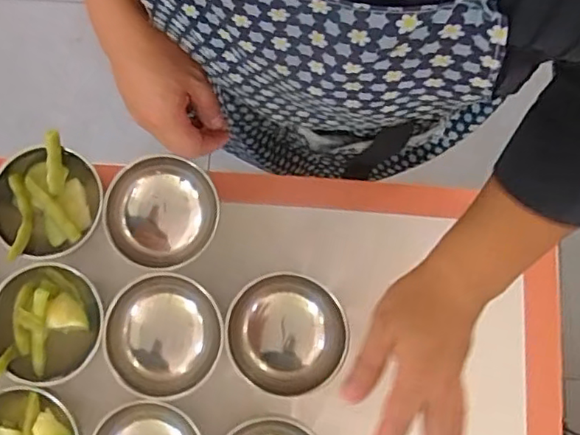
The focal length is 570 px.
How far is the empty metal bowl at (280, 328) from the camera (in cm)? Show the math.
Opposite edges: (226, 335), (349, 335)
True size ≈ 11.6 cm
Size in pixels = 349 − 226 = 123 px
Depth = focal length × true size / size in pixels = 570 × 11.6 / 123 = 53.8 cm
